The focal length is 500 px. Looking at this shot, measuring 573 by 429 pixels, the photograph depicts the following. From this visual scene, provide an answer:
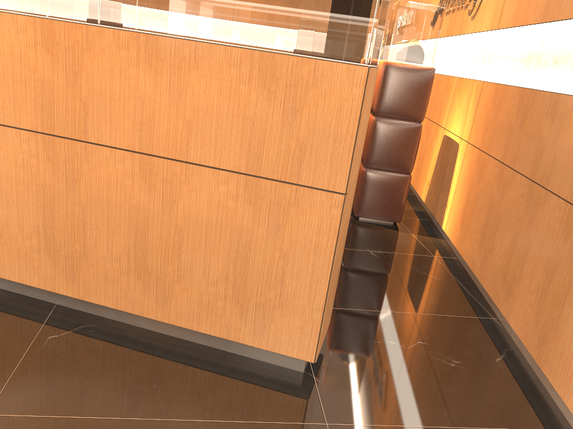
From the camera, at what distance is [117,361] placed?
7.52ft

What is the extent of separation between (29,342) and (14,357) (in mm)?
126

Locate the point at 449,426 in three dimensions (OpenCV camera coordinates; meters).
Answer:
(0.72, 0.94, 2.19)

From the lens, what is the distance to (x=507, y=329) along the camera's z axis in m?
3.10

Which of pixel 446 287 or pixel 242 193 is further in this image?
pixel 446 287

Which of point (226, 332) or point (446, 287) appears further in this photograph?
point (446, 287)

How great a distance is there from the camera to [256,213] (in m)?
2.18

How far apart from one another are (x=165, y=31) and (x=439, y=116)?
392 cm

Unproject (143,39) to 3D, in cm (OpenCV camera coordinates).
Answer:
(-60, -74, 209)

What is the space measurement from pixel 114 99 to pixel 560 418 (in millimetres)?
2543

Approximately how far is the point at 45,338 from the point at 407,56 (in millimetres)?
3576

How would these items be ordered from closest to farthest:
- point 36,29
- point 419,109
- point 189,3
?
point 189,3, point 36,29, point 419,109

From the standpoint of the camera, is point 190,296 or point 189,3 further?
point 190,296

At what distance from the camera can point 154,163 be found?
2.24 metres

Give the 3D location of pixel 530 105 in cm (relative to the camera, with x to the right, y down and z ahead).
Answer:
(155, -69, 315)

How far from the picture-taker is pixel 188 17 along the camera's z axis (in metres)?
2.02

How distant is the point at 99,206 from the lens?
7.78 ft

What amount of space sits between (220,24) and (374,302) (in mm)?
1994

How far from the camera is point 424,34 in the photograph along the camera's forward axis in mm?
4300

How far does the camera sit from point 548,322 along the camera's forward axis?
100 inches

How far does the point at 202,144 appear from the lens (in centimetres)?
216

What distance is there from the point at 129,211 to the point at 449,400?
1765 mm

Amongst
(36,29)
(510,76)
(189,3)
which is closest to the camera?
(189,3)
